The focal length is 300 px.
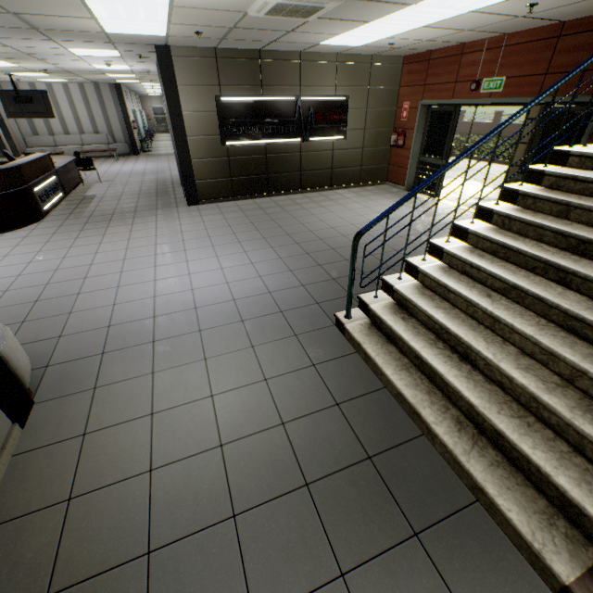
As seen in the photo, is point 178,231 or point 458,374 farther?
point 178,231

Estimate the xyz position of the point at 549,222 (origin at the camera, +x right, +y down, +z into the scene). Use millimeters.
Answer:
(2395, -696, 2803)

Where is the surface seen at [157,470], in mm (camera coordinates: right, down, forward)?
(-999, 1245, 2125)

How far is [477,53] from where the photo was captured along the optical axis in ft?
20.3

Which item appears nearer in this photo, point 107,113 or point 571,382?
point 571,382

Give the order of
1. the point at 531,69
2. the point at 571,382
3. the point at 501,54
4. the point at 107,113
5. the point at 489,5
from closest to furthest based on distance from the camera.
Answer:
the point at 571,382 < the point at 489,5 < the point at 531,69 < the point at 501,54 < the point at 107,113

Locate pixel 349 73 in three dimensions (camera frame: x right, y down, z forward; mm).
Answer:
(1383, -5786, 7699)

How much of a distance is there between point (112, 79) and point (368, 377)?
1671 centimetres

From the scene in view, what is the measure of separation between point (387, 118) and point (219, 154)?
5025 mm

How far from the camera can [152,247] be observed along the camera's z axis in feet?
18.2

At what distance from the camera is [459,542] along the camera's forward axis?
175 cm

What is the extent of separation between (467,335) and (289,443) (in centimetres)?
172

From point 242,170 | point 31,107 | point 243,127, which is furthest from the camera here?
point 31,107

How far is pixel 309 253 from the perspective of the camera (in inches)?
206

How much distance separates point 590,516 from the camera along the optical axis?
1.56m

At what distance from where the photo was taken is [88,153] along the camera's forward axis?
557 inches

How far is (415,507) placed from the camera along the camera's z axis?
1.91m

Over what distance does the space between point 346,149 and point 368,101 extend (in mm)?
1317

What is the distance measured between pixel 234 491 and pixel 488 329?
94.5 inches

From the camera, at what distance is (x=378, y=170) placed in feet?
30.8

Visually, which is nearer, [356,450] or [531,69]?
[356,450]

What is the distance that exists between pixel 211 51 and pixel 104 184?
627cm

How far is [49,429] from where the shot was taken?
2.41 meters
